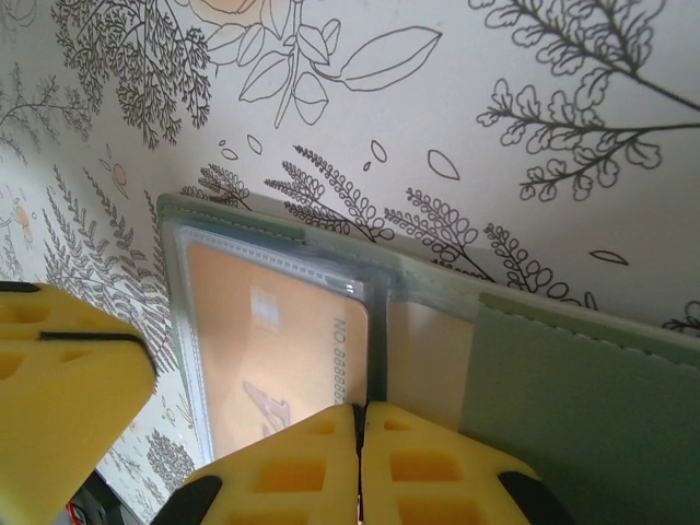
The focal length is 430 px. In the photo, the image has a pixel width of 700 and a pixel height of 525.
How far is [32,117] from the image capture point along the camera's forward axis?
0.573 feet

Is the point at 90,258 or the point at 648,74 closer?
the point at 648,74

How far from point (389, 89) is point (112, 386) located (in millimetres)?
88

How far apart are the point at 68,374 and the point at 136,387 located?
18 mm

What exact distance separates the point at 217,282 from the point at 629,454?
100 mm

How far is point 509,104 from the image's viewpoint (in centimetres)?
6.4

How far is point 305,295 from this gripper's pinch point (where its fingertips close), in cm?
3.1

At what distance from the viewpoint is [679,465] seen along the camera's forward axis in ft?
0.20

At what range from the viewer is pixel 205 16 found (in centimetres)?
9.6

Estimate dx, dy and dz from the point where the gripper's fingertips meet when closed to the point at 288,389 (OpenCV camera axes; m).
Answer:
(-0.018, -0.002, 0.018)

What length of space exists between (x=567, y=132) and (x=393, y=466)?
0.06 m

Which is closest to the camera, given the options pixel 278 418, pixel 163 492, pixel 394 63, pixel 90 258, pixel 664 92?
pixel 664 92

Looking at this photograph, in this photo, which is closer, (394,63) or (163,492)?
(394,63)

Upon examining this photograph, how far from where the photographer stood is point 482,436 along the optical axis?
0.08 meters

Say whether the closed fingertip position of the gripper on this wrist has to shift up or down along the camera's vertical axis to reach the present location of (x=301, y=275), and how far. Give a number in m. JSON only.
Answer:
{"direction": "up", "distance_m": 0.033}

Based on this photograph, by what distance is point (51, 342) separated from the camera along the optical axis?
0.10m

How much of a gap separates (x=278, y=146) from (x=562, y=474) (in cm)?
8.4

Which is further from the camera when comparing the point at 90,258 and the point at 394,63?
the point at 90,258

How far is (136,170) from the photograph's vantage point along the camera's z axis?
13.7 centimetres

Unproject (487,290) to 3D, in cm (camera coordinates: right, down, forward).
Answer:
(2.3, 0.5, 7.2)

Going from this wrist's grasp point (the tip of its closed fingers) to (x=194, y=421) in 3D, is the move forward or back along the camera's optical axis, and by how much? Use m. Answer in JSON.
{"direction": "forward", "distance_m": 0.068}

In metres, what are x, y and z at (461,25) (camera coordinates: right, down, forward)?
(0.016, -0.036, 0.064)

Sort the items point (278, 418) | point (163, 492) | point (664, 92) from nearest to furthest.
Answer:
point (664, 92), point (278, 418), point (163, 492)

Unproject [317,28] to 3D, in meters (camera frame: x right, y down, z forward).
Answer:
(-0.007, -0.044, 0.080)

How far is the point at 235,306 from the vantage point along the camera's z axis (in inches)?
4.61

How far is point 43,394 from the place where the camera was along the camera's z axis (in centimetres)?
8.3

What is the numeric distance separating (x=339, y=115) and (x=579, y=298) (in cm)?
5.4
